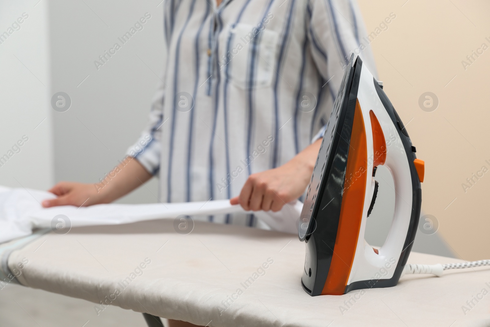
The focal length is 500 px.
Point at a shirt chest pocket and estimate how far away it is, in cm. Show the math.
Pixel: (252, 56)
Edges: (250, 88), (253, 25)
Size in the image = √((253 - 250)² + (88 - 25)²) = 63 px
Physical size ≈ 11.9 cm
Distance = focal length · physical size / size in the image = 500 · 11.9 / 63 = 94.4 cm
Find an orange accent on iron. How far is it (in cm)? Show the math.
Pixel: (349, 210)
Edges: (337, 294), (358, 101)
Size in the image = √((358 - 337)² + (294 - 101)²) = 194 px
Physical size ≈ 23.3 cm
Distance = focal length · physical size / size in the image = 500 · 23.3 / 194 = 60.1 cm
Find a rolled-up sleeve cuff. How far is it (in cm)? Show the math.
Pixel: (146, 154)
Edges: (138, 139), (158, 174)
Size in the image = √((158 - 138)² + (174 - 139)²) = 40 px
Physical size ≈ 8.5 cm
Distance = focal length · physical size / size in the image = 500 · 8.5 / 40 = 106.2 cm
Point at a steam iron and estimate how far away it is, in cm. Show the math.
Pixel: (356, 192)
Edges: (347, 291), (360, 60)
Size in the image = √((360 - 347)² + (291 - 60)²) = 231 px
Physical size ≈ 28.1 cm
Distance = focal length · physical size / size in the image = 500 · 28.1 / 231 = 60.8 cm
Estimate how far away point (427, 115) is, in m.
1.42
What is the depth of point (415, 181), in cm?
62.5
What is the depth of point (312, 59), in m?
0.95
